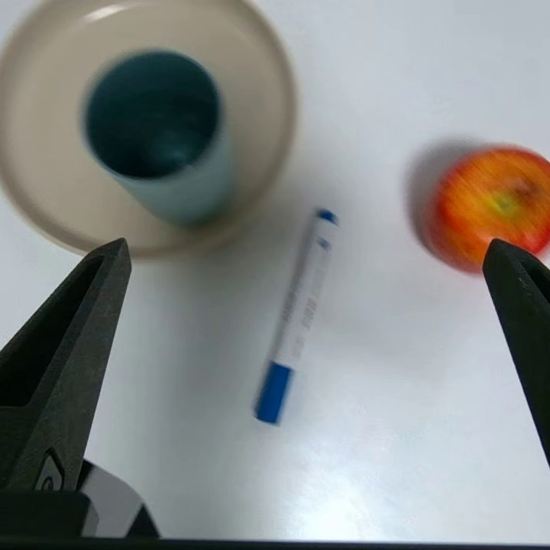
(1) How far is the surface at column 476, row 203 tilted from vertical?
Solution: Approx. 83°
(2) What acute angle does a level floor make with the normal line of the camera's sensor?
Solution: Approx. 80°
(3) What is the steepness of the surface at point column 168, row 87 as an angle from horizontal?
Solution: Approx. 87°
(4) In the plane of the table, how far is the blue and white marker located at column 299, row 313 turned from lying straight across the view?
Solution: Approx. 74°
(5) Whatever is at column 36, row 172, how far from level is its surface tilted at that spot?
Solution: Approx. 7°
